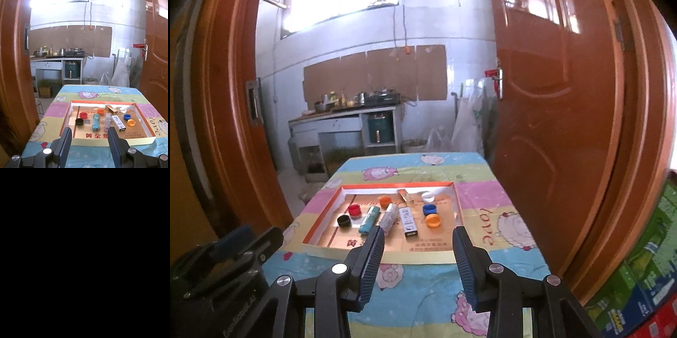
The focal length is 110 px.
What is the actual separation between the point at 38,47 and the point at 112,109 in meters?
2.280

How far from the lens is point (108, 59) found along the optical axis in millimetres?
2200

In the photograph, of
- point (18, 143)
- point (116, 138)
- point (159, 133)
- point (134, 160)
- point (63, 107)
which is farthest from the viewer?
point (63, 107)

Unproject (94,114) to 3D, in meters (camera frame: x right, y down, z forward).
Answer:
(0.039, 0.116, 0.406)

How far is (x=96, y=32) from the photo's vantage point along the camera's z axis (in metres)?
2.055

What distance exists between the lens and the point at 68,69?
1902 mm

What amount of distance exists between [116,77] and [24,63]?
151.6cm

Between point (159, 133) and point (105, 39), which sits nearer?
point (159, 133)

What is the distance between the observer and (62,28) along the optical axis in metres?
2.067

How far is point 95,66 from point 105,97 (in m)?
1.687

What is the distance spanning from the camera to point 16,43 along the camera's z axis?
237 millimetres

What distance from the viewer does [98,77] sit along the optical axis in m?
2.267

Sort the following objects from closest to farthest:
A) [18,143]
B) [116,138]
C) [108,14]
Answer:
[116,138] → [18,143] → [108,14]

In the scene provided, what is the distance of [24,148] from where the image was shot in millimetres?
251

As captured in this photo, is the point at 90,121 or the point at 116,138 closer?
the point at 116,138

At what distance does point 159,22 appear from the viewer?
2.277 ft

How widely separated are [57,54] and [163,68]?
6.211ft

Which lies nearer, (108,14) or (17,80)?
(17,80)

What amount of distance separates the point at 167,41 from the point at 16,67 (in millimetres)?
969

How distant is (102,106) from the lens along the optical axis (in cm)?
48.1

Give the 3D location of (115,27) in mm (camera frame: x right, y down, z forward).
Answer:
(613, -1180, 1998)

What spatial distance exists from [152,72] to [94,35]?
1.521 m

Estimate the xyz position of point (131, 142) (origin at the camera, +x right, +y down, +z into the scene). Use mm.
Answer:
(140, 168, 264)
